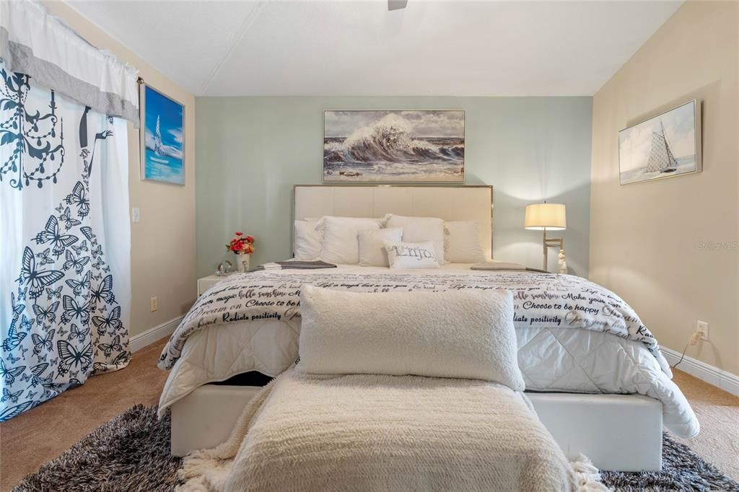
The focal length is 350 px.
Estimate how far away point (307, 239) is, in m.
2.979
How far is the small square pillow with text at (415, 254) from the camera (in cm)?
241.2
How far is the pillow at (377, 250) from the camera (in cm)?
260.2
